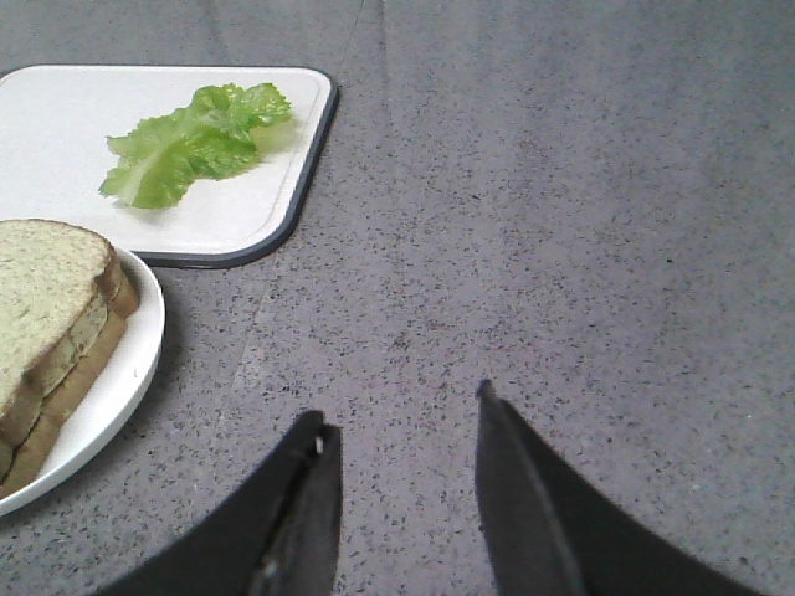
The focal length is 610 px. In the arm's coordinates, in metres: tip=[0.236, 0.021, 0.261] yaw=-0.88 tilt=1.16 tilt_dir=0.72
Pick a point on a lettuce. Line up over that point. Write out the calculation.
Lettuce: at (205, 139)
Spot straight below the gripper: below the image
Offset right in the image ≈ -0.146 m
Offset up in the image ≈ 0.321 m
Image right, in the arm's axes = (cos(yaw), sin(yaw)) = (cos(-0.88), sin(-0.88)) = (0.637, -0.771)
Image up, in the arm's axes = (-sin(yaw), cos(yaw)) = (0.771, 0.637)
Move = offset right × image right + offset up × image up = -0.146 × (0.637, -0.771) + 0.321 × (0.771, 0.637) = (0.154, 0.317) m
New position = tip + move = (0.236, 0.021) + (0.154, 0.317) = (0.390, 0.338) m
Length of the move = √(0.154² + 0.317²) = 0.352 m
Lined up to begin with (within 0.02 m)? 0.352 ≥ 0.02, so no
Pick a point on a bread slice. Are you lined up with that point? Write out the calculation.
Bread slice: at (67, 292)
Spot straight below the gripper: below the image
Offset right in the image ≈ -0.177 m
Offset up in the image ≈ 0.159 m
Image right, in the arm's axes = (cos(yaw), sin(yaw)) = (cos(-0.88), sin(-0.88)) = (0.637, -0.771)
Image up, in the arm's axes = (-sin(yaw), cos(yaw)) = (0.771, 0.637)
Move = offset right × image right + offset up × image up = -0.177 × (0.637, -0.771) + 0.159 × (0.771, 0.637) = (0.010, 0.238) m
New position = tip + move = (0.236, 0.021) + (0.010, 0.238) = (0.246, 0.259) m
Length of the move = √(0.010² + 0.238²) = 0.238 m
Lined up (within 0.02 m)? 0.238 ≥ 0.02, so no
